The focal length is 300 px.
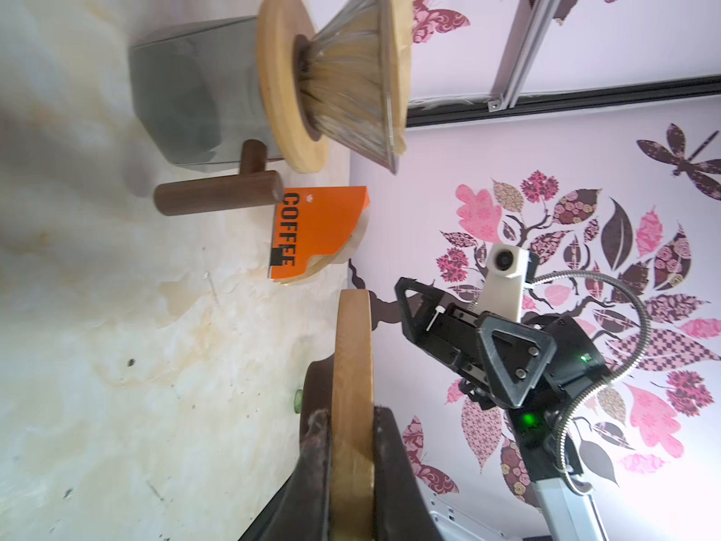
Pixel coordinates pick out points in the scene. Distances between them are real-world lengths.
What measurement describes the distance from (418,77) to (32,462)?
0.89 meters

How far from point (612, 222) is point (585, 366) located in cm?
58.9

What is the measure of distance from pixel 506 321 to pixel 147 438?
0.903 ft

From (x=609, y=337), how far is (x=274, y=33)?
86.9 cm

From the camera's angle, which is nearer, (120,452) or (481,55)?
(120,452)

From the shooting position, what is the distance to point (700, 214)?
715 mm

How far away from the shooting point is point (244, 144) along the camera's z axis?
189mm

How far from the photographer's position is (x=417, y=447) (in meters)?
0.77

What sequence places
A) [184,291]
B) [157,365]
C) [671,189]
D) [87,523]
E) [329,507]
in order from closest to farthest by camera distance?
[329,507] → [87,523] → [157,365] → [184,291] → [671,189]

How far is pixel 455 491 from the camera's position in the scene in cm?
73.8

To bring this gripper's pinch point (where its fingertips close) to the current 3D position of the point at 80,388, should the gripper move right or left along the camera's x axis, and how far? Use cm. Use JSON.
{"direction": "left", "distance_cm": 14.4}

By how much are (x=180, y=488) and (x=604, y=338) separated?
0.84 metres

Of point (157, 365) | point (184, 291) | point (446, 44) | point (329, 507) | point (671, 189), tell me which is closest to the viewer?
point (329, 507)

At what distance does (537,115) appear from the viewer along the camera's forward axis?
0.81m

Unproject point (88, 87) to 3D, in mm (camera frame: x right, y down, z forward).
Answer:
(-150, -94, 154)

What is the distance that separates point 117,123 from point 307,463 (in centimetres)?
20.8

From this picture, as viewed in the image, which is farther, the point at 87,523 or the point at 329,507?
the point at 87,523

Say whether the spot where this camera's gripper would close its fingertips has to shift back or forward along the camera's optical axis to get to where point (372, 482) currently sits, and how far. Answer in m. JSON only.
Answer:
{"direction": "back", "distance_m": 0.021}

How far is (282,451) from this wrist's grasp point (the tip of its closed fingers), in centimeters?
36.7

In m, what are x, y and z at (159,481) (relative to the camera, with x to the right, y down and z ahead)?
(-0.139, 0.135, 0.207)

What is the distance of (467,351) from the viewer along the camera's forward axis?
319 mm

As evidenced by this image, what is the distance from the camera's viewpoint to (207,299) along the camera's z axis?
9.91 inches

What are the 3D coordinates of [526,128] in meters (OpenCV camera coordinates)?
(0.445, -0.360, 0.818)

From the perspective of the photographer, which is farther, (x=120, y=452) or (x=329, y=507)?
(x=120, y=452)

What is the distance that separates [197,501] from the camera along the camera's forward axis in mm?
245

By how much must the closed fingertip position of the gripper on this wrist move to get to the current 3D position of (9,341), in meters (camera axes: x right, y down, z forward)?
(-0.149, -0.018, 0.031)

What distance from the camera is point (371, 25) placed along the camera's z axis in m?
0.14
